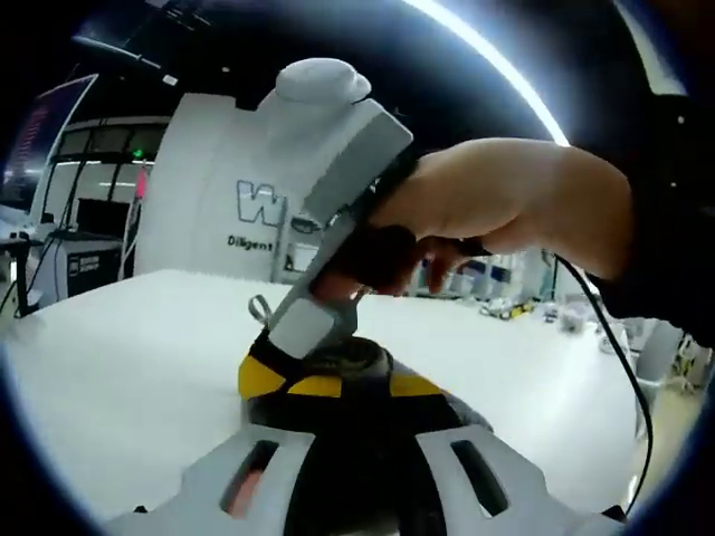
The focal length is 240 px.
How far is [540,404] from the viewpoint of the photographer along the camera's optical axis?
216 mm

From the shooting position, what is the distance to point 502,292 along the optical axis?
389.3 centimetres

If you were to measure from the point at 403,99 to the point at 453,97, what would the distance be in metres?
0.567

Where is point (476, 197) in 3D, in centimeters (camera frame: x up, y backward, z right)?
(3.1, -9.3, 5.0)

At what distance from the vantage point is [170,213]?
1.796m

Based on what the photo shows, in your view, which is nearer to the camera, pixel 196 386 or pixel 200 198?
pixel 196 386

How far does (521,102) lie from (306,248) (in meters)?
2.968

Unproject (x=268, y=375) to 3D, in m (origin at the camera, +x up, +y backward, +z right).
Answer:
(-0.062, -0.118, -0.053)

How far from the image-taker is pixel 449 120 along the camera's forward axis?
2.349 m

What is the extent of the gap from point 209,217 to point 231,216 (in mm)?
264

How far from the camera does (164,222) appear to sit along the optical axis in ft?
5.807

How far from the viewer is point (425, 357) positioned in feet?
1.333

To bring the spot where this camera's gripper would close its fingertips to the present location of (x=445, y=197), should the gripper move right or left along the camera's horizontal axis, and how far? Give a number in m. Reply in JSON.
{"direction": "right", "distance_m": 0.039}

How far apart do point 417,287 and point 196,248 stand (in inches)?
100.66

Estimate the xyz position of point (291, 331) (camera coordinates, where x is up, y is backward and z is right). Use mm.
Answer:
(-32, -114, -36)

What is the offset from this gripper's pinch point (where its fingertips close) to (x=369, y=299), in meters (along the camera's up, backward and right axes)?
(-0.089, -0.893, 0.034)

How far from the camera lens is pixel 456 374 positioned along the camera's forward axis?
13.25 inches

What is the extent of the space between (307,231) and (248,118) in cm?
164.2

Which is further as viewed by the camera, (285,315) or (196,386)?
(196,386)

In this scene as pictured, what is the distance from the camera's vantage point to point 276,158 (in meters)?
0.103

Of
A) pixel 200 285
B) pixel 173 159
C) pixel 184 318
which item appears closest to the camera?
pixel 184 318

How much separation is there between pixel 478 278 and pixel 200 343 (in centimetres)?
396.6

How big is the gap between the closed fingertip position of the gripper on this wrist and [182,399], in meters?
0.185

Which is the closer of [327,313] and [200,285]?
[327,313]

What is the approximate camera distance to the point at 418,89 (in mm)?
1999

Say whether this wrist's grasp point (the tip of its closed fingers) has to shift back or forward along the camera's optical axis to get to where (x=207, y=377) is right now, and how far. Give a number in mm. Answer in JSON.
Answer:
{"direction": "forward", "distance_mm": 79}

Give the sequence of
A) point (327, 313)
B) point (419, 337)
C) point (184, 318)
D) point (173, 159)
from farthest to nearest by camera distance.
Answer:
1. point (173, 159)
2. point (419, 337)
3. point (184, 318)
4. point (327, 313)
